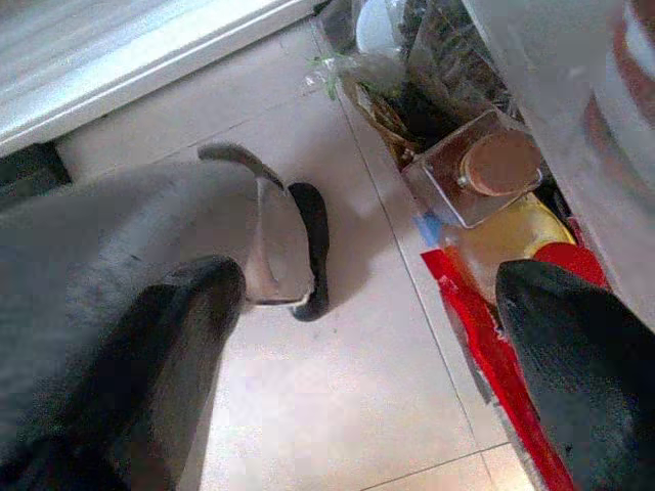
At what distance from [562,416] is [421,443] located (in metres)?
0.647

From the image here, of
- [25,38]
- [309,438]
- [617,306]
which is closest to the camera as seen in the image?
[617,306]

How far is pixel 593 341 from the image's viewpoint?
0.066m

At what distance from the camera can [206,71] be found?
60.1 cm

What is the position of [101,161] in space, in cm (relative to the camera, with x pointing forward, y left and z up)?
(62.0, 34.0, 12.0)

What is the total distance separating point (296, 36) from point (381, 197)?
26.1 centimetres

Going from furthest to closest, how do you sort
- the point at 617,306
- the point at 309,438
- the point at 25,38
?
1. the point at 309,438
2. the point at 25,38
3. the point at 617,306

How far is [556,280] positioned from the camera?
0.081 metres

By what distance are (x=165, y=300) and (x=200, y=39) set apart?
1.782 ft

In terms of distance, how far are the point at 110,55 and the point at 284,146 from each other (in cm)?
25.0

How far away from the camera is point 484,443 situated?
623 mm

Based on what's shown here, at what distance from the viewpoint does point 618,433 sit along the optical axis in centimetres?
6.2

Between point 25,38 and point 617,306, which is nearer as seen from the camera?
point 617,306

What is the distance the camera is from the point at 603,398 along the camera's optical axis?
65 millimetres

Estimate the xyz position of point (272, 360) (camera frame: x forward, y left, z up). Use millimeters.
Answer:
(644, 86, -186)

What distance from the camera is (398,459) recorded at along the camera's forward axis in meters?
0.657

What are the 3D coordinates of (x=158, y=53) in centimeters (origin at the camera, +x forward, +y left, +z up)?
(52.6, 21.6, 23.9)

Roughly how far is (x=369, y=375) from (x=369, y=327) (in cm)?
7.5

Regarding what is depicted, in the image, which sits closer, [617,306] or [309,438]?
[617,306]

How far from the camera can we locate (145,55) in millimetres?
527

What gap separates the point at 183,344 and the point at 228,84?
0.597m

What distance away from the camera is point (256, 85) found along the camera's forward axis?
1.972 feet
